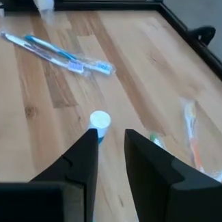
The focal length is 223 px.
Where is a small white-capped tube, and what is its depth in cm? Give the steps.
Pixel: (99, 121)
Edges: (88, 121), (107, 129)
Apparent size = √((107 − 88)² + (129 − 121)²) = 21 px
Real size ≈ 2.1 cm
Distance from the camera = focal length × real size ÷ apparent size = 223 × 2.1 ÷ 21 = 22.3 cm
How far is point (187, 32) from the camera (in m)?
0.534
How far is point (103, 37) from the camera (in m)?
0.492
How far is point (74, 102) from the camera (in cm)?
35.8
